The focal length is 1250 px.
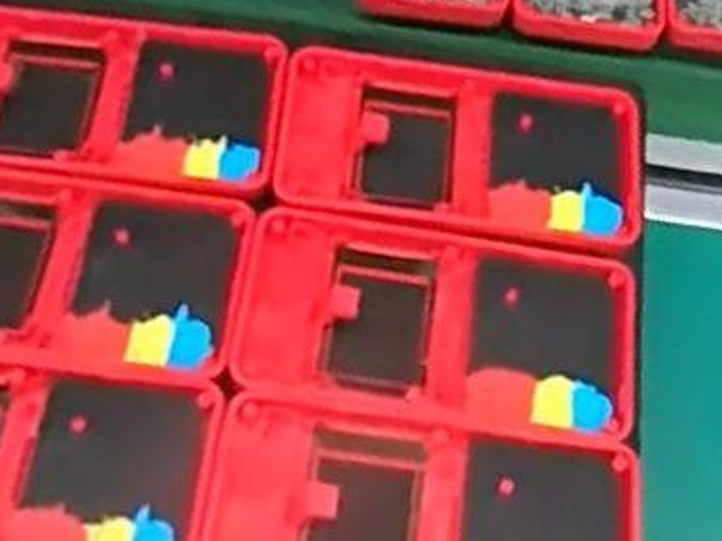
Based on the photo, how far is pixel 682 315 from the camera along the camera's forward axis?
426 millimetres

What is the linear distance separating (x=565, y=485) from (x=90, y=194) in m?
0.176

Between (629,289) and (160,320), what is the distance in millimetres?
149

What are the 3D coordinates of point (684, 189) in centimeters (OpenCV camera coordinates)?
(12.0, -3.0, 45.6)

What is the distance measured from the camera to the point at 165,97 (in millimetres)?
428

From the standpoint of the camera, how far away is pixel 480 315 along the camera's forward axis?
15.63 inches

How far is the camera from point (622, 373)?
15.42 inches

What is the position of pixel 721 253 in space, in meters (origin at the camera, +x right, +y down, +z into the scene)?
(0.129, -0.006, 0.443)

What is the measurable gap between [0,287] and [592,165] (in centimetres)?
20.3

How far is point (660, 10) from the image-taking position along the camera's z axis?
1.628 ft

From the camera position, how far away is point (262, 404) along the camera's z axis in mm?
376

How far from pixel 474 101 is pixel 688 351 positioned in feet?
0.369

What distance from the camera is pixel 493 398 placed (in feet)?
1.265

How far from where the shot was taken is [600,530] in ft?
1.206

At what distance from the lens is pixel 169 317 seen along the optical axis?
0.392 meters

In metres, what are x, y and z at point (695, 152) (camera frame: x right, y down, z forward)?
(0.128, -0.045, 0.470)

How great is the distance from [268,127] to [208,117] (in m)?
0.022

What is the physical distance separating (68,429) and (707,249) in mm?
225
